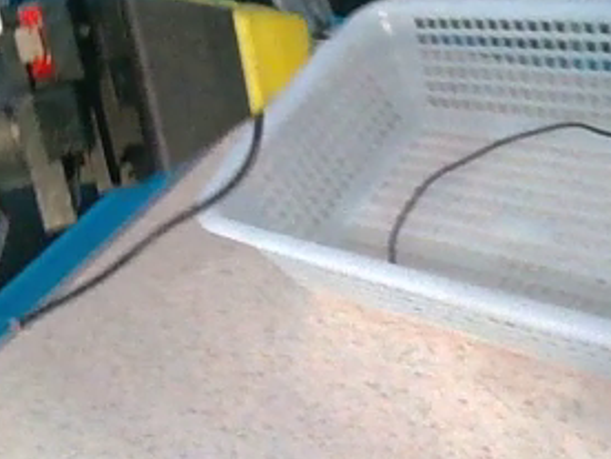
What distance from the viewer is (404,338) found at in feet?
1.956

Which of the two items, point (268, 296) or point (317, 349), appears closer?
point (317, 349)

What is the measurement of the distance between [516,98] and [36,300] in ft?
1.481

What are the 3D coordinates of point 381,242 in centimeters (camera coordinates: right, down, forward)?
(5.5, 0.9, 65.6)

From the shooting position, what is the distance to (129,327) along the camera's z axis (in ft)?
2.296

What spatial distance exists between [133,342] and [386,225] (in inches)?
8.57

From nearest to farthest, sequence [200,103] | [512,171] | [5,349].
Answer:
[200,103] → [512,171] → [5,349]

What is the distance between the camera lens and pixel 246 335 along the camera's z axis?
648mm

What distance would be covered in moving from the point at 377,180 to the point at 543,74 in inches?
5.87

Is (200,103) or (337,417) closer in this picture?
(200,103)

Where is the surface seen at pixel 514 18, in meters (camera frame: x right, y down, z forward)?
(0.152, -0.154, 0.639)

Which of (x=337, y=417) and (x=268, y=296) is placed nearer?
(x=337, y=417)

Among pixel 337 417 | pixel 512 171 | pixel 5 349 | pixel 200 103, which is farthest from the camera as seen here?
pixel 5 349

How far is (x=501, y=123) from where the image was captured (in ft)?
2.273

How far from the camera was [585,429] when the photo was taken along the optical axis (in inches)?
20.00

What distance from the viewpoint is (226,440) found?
0.588 metres

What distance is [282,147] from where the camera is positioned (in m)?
0.647

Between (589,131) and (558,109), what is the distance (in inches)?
1.08

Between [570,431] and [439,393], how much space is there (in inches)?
3.19

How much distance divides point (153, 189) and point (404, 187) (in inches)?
10.15

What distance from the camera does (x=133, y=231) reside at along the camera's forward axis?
2.587 feet

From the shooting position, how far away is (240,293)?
681 millimetres

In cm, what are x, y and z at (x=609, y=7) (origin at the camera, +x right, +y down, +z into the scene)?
(20.3, -14.9, 59.1)
